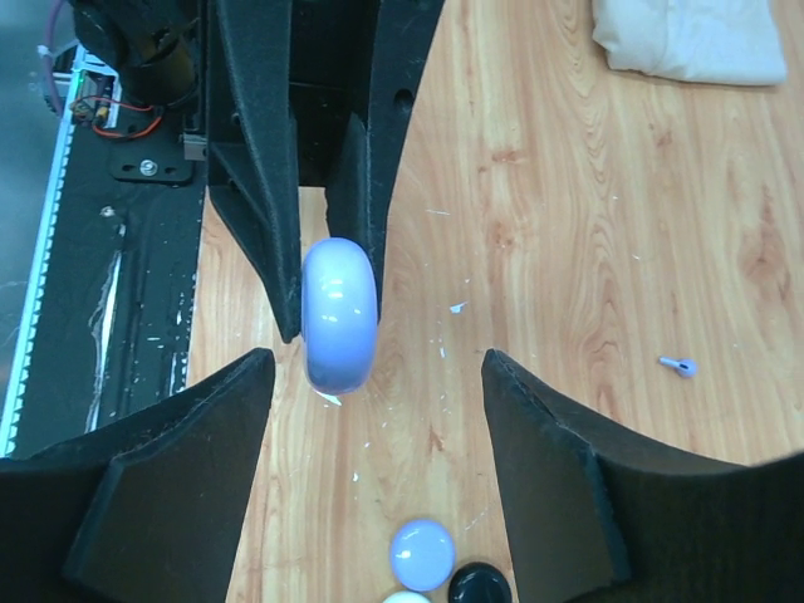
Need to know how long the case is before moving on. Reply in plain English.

The length of the case is about 4.8 centimeters.

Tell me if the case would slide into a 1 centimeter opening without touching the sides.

No

